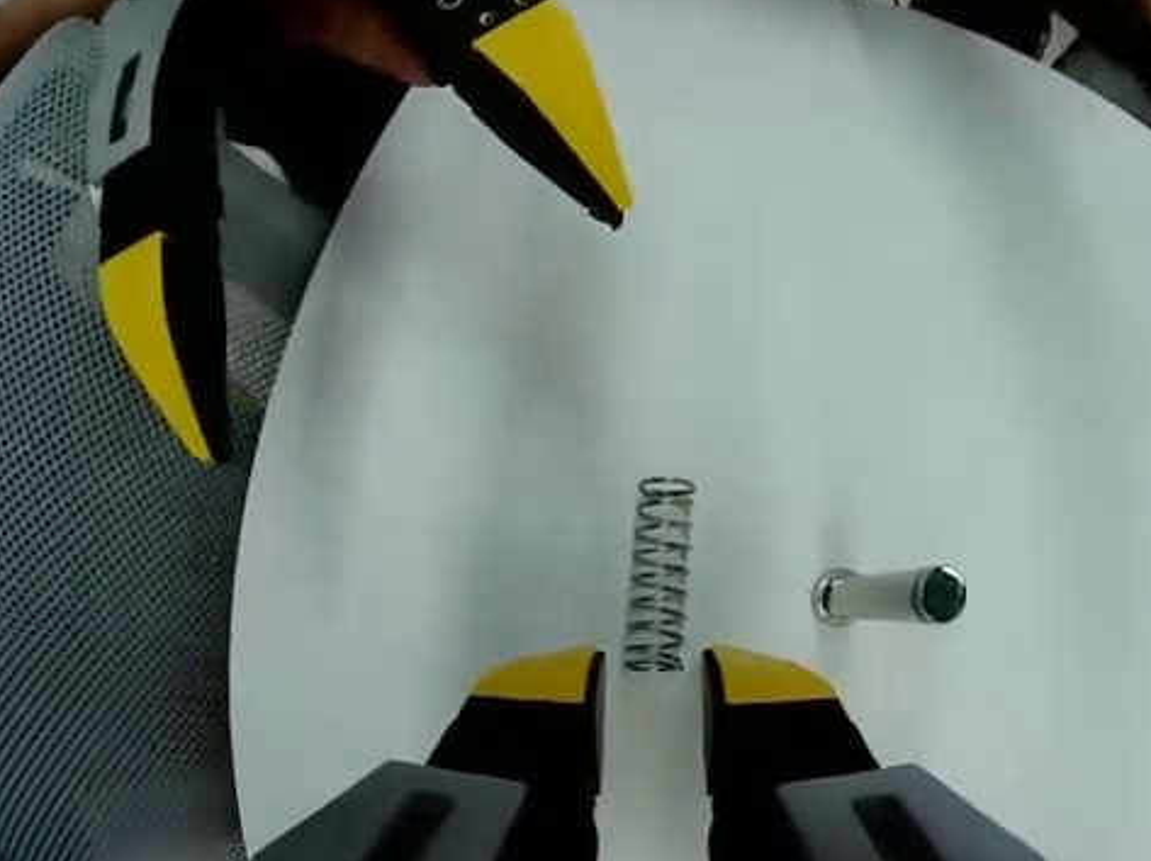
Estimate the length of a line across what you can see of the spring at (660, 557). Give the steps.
True span: about 5.2 cm
Endpoints: (652, 669), (666, 477)
Apparent span = sqrt((666 - 652)^2 + (669 - 477)^2) = 193 px
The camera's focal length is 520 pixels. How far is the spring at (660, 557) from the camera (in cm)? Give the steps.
Distance from the camera = focal length * true span / apparent span = 520 * 5.2 / 193 = 14.0 cm
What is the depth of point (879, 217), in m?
0.18
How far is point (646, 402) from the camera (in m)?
0.15
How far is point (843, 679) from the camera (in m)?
0.12
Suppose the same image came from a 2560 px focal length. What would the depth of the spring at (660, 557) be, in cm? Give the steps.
Distance from the camera = focal length * true span / apparent span = 2560 * 5.2 / 193 = 69.0 cm
